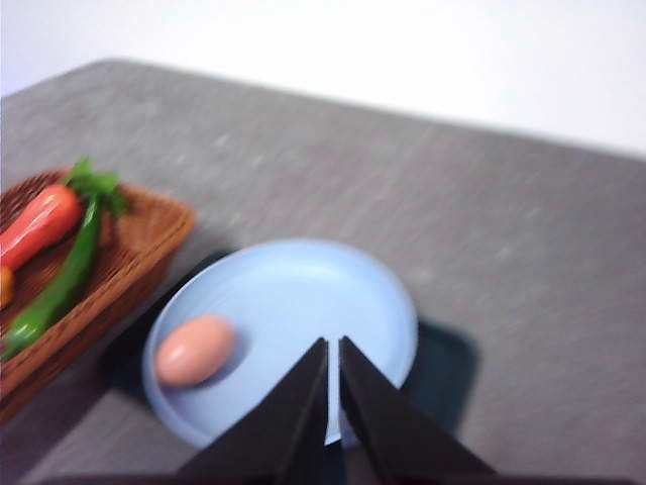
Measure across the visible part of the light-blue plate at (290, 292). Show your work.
Real size ≈ 19.8 cm
Edges: (146, 346), (416, 337)
Size in the image = √((416 − 146)² + (346 − 337)²) = 270 px
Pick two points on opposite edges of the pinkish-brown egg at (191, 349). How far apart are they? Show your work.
Real size ≈ 4.2 cm
Edges: (176, 329), (211, 375)
Size in the image = √((211 − 176)² + (375 − 329)²) = 58 px
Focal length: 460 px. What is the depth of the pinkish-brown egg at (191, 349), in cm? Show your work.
Depth = focal length × real size ÷ size in the image = 460 × 4.2 ÷ 58 = 33.3 cm
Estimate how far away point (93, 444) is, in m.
0.311
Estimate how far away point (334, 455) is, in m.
0.305
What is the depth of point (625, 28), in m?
0.535
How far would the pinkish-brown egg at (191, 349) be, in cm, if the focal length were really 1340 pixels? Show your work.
Depth = focal length × real size ÷ size in the image = 1340 × 4.2 ÷ 58 = 97.0 cm
